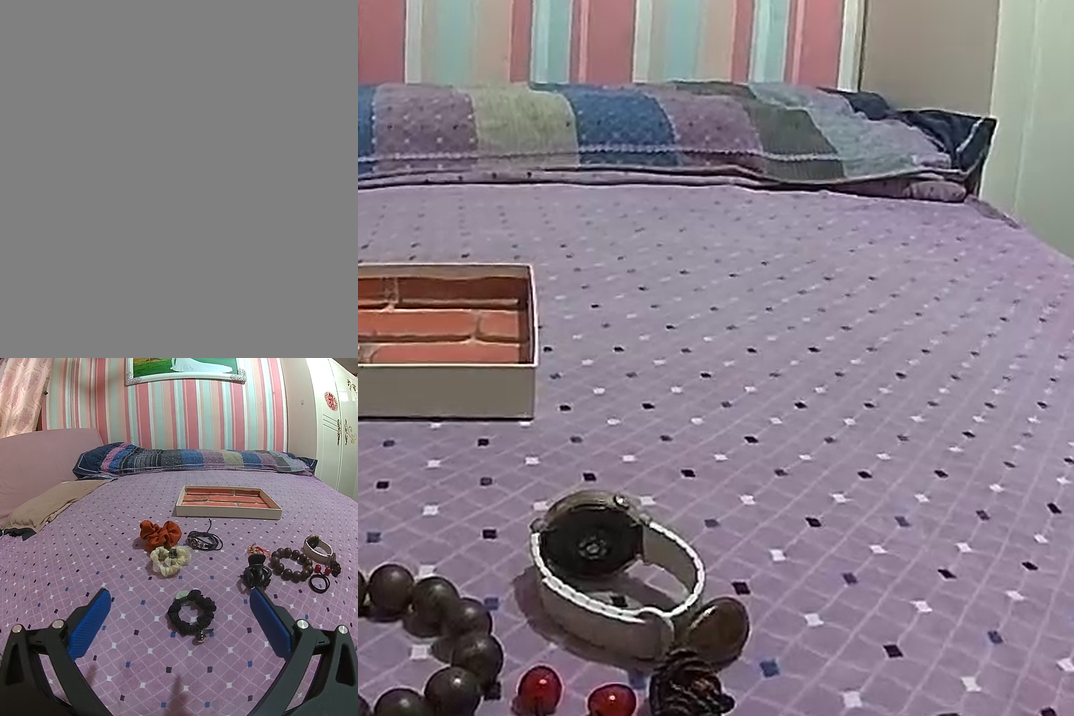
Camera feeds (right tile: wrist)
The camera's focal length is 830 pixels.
How much distance lies between the surface at column 1058, row 575 and the white watch located at column 619, row 573, point to point?
a. 23 cm
b. 11 cm

a. 23 cm

I'm wondering how far the surface at column 475, row 3 is from the surface at column 452, row 59.
a. 27 cm
b. 8 cm
c. 15 cm

c. 15 cm

What's the camera depth reading for the surface at column 1069, row 9?
a. 36 cm
b. 153 cm
c. 74 cm
d. 17 cm

b. 153 cm

Can you tell me which is farther away, the white watch located at column 619, row 573 or the surface at column 363, row 41?
a. the surface at column 363, row 41
b. the white watch located at column 619, row 573

a. the surface at column 363, row 41

How far is the surface at column 639, row 24 away from the surface at column 1069, row 9?
a. 99 cm
b. 10 cm
c. 46 cm
d. 22 cm

a. 99 cm

